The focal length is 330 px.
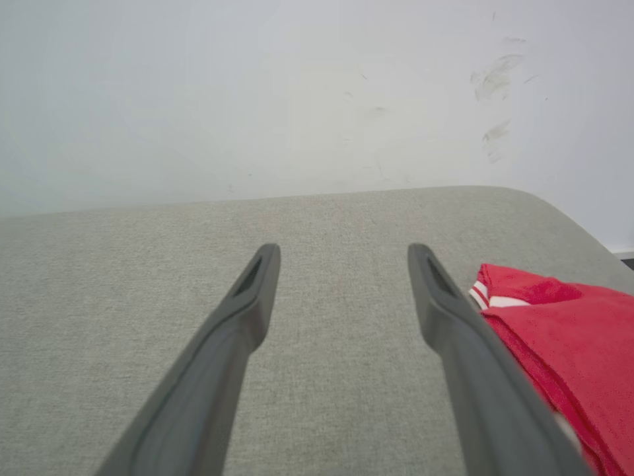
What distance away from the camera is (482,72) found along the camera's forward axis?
1.596 feet

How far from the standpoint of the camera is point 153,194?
23.78 inches

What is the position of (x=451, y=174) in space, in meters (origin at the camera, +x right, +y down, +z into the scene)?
(0.253, -0.121, 0.587)

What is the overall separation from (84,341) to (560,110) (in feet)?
2.344

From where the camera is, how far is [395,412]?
0.611 ft

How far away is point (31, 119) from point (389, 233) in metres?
0.601

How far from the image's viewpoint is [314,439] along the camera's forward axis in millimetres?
179

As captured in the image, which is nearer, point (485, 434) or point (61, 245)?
point (485, 434)

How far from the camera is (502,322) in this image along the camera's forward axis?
19.0cm

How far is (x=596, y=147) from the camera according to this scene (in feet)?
1.804

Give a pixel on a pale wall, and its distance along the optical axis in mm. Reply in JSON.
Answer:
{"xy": [249, 100], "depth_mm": 516}

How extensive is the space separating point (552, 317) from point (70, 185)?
726 mm

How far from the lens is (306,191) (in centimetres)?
60.5

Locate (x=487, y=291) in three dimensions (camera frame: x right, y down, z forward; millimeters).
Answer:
(135, 42, 245)

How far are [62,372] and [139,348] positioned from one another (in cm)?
4.9

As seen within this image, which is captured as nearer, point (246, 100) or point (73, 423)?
point (73, 423)

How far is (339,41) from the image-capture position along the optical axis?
0.469 m

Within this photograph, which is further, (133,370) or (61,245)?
(61,245)

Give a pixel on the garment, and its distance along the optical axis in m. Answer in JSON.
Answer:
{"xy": [620, 357], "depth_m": 0.167}
